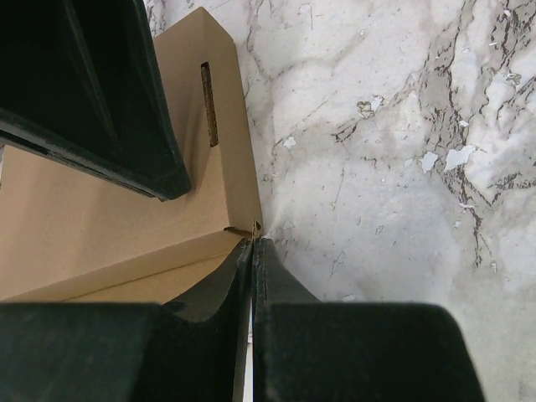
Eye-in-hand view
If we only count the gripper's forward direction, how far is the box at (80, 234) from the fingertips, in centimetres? 2.4 centimetres.
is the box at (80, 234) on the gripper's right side No.
